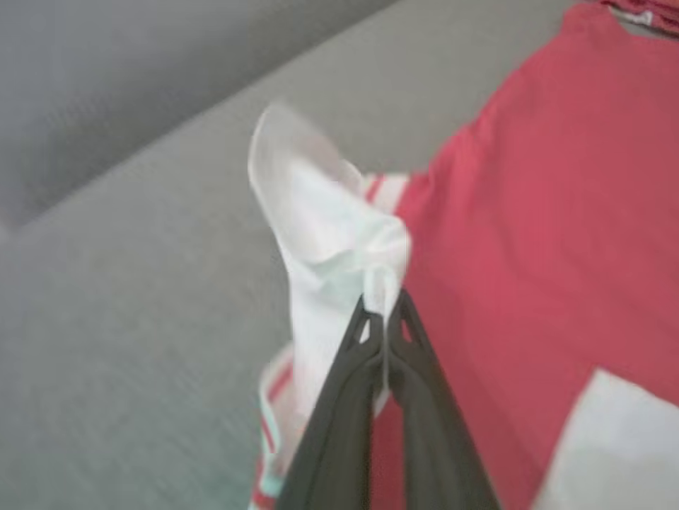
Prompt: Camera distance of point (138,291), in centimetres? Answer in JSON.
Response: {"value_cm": 15.6}

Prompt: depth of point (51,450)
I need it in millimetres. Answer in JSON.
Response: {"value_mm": 124}

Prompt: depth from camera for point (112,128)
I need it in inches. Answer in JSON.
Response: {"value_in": 12.5}

